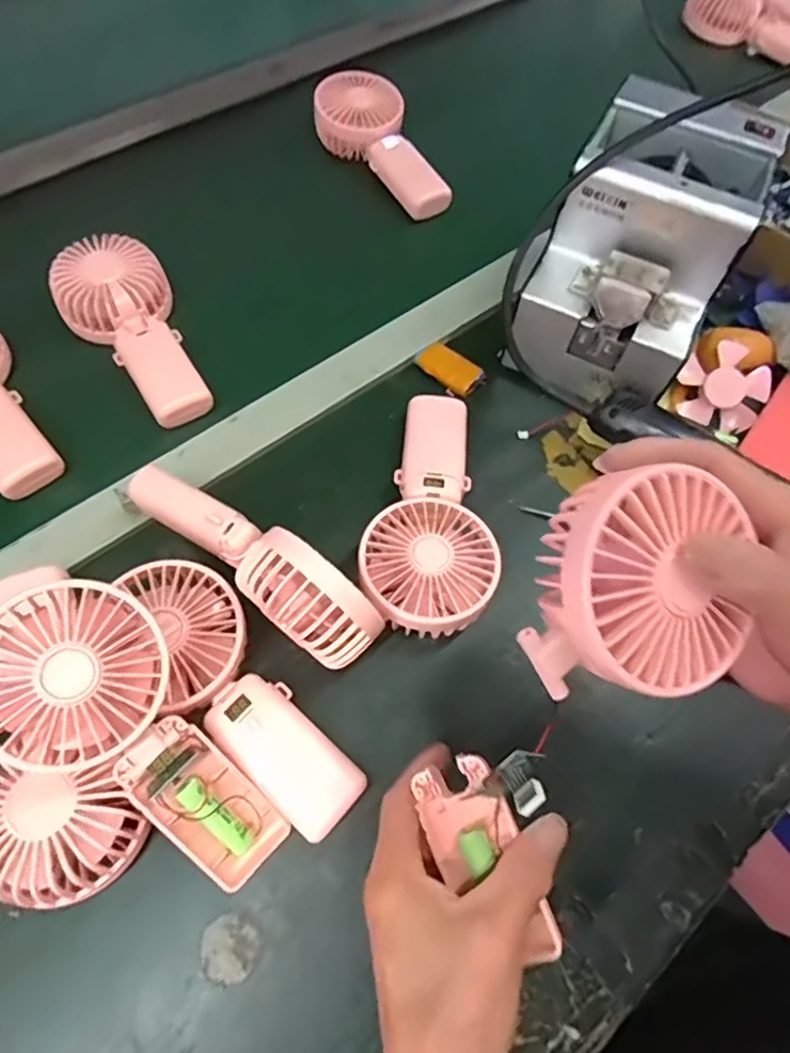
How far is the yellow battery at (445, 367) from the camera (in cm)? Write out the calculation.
Edge pixels: (424, 349), (474, 389)
True size: about 5.2 cm
Apparent size = sqrt((474 - 424)^2 + (389 - 349)^2) = 64 px
Focal length: about 620 px
Distance from the camera = focal length * true size / apparent size = 620 * 5.2 / 64 = 50.4 cm
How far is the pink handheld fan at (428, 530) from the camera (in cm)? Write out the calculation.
Edge pixels: (463, 403), (388, 622)
True size: about 16.2 cm
Apparent size = sqrt((463 - 388)^2 + (622 - 403)^2) = 231 px
Distance from the camera = focal length * true size / apparent size = 620 * 16.2 / 231 = 43.5 cm
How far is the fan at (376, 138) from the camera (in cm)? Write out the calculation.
Edge pixels: (338, 71), (418, 221)
True size: about 17.1 cm
Apparent size = sqrt((418 - 338)^2 + (221 - 71)^2) = 170 px
Distance from the camera = focal length * true size / apparent size = 620 * 17.1 / 170 = 62.4 cm
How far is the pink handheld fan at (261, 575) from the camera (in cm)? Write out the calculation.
Edge pixels: (151, 464), (367, 649)
True size: about 17.1 cm
Apparent size = sqrt((367 - 151)^2 + (649 - 464)^2) = 284 px
Distance from the camera = focal length * true size / apparent size = 620 * 17.1 / 284 = 37.3 cm
